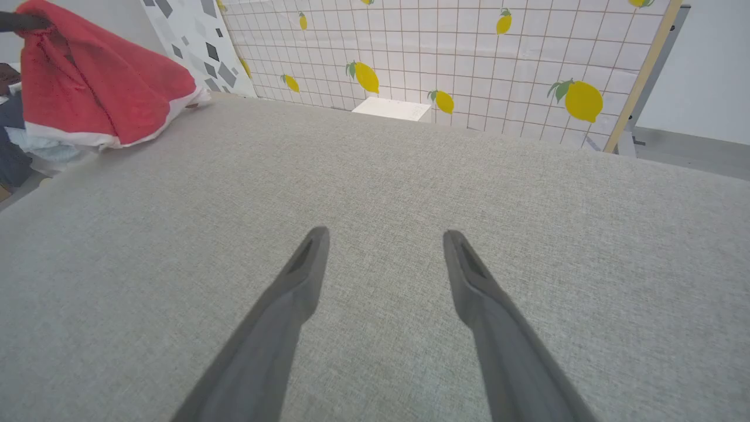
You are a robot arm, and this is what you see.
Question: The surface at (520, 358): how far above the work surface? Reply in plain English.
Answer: It's 0.096 m up.

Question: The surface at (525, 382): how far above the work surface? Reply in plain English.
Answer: Its height is 0.097 m.

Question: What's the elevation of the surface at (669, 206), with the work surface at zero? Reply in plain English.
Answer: It's 0.000 m up.

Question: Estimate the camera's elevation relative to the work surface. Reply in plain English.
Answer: It's 0.165 m up.

